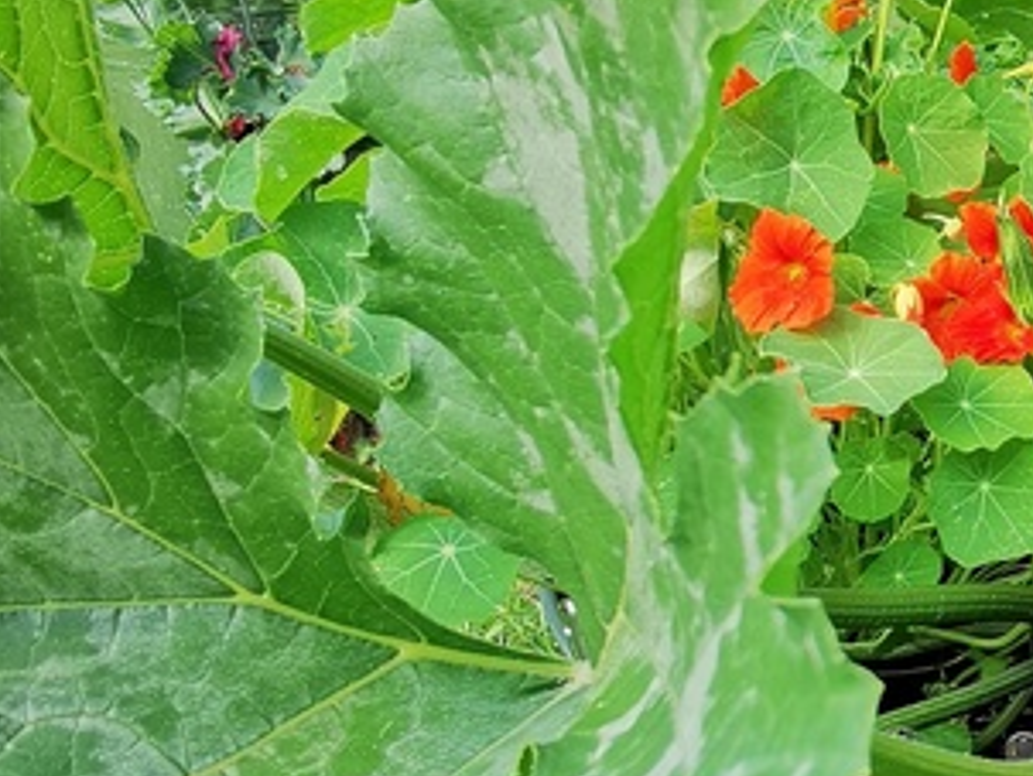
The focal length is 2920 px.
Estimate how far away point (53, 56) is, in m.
1.294
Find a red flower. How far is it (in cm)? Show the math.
Location: (969, 312)
Edges: (925, 271), (1027, 357)
Size in the image = sqrt((1027 - 925)^2 + (357 - 271)^2) = 133 px
True size: about 6.8 cm
Depth = focal length * true size / size in the image = 2920 * 6.8 / 133 = 149.3 cm
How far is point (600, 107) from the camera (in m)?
1.126
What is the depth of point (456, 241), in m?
1.206
